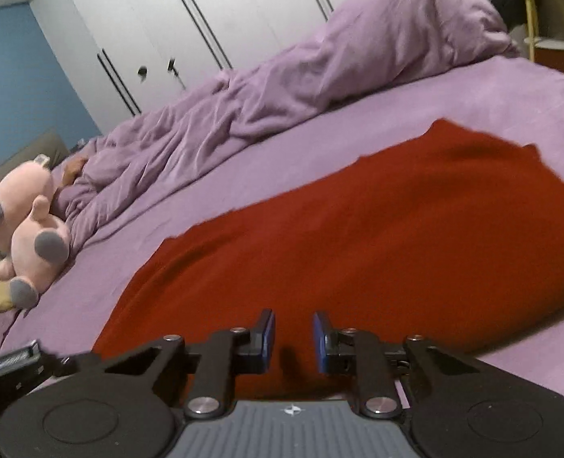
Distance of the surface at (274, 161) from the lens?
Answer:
485 mm
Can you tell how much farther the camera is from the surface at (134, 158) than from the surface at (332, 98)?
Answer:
239 mm
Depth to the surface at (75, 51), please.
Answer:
1768 mm
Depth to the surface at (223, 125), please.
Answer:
641 mm
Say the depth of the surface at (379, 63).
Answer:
510 mm
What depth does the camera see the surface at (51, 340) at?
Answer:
400 mm
